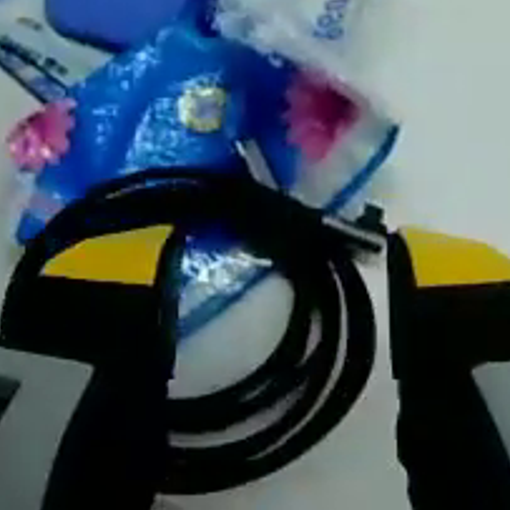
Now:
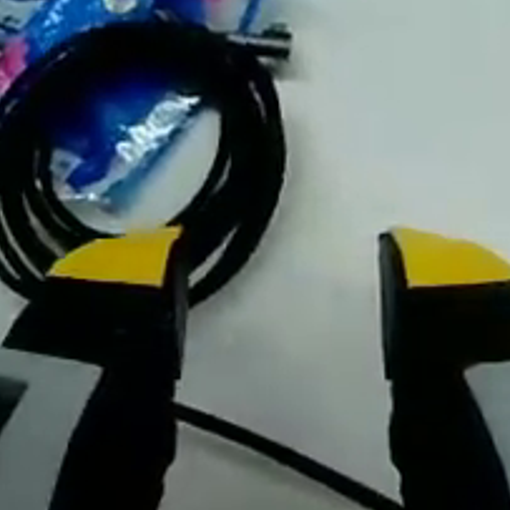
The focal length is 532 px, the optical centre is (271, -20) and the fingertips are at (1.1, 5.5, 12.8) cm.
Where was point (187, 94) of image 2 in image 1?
[258, 255]
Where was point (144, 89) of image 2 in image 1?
[211, 239]
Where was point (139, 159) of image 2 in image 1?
[198, 306]
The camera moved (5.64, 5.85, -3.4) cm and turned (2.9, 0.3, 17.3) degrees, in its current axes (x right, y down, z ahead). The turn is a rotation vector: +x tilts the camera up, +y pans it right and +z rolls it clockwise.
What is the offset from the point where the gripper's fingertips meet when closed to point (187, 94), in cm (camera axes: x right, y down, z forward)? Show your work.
Same point in image 1: (258, 255)
Lens distortion: too large to triangulate
Estimated depth ≈ 19.7 cm
Right of the camera = (x - centre x) * depth / focal length = (187 - 271) * 19.7 / 532 = -3.1 cm
Down from the camera = (y - centre y) * depth / focal length = (94 - (-20)) * 19.7 / 532 = 4.2 cm
From the fingertips = (right, down, depth) - fingertips = (-3.1, 4.2, 19.7) - (1.1, 5.5, 12.8) = (-4.2, -1.3, 6.9) cm
Between the fingers? no
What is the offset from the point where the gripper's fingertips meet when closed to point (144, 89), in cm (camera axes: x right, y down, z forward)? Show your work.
Same point in image 1: (211, 239)
Lens distortion: too large to triangulate
Estimated depth ≈ 19.8 cm
Right of the camera ≈ -4.9 cm
Down from the camera ≈ 4.2 cm
From the fingertips = (right, down, depth) - fingertips = (-4.9, 4.2, 19.8) - (1.1, 5.5, 12.8) = (-6.0, -1.3, 7.0) cm
Between the fingers? no
